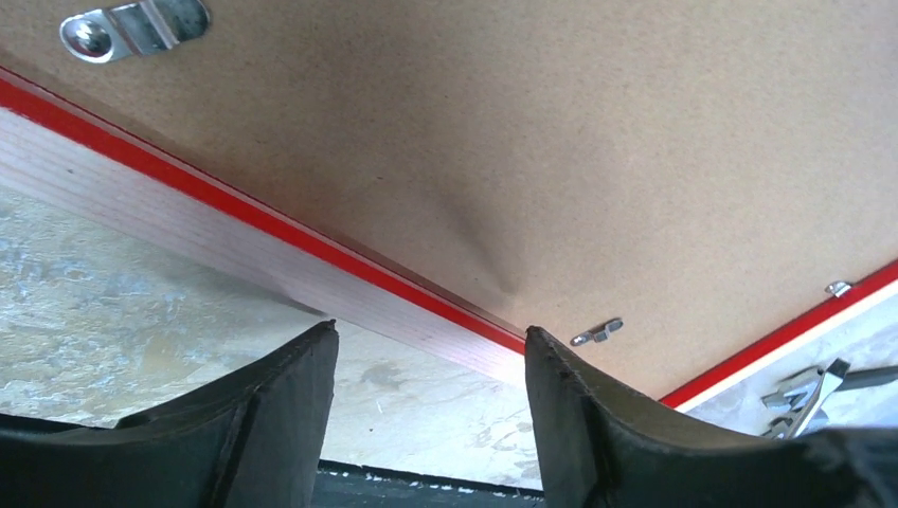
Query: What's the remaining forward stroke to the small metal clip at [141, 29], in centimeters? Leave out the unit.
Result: 0.7
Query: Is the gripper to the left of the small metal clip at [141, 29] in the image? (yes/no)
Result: No
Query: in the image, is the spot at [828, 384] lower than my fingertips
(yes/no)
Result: Yes
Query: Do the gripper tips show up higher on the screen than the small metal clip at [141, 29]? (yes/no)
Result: No
